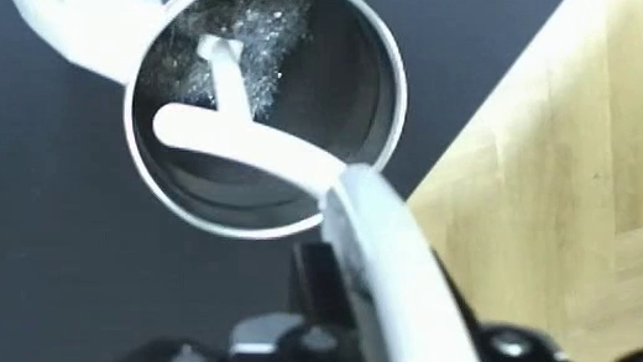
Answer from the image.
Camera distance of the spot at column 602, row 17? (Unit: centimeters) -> 139.6
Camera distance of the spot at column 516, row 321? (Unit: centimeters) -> 158.1
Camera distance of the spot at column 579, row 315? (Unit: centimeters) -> 161.0
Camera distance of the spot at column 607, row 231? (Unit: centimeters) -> 155.1
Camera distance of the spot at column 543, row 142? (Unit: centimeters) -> 145.3
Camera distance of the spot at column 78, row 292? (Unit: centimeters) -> 52.9
